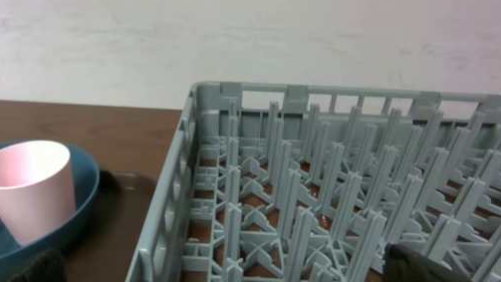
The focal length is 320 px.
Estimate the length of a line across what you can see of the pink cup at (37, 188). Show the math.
Physical size ≈ 8.9 cm
Edges: (9, 146), (61, 224)
Apparent size = √((61 - 9)² + (224 - 146)²) = 94 px
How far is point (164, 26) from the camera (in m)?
0.54
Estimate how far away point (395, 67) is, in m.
0.54
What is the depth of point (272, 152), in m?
0.43
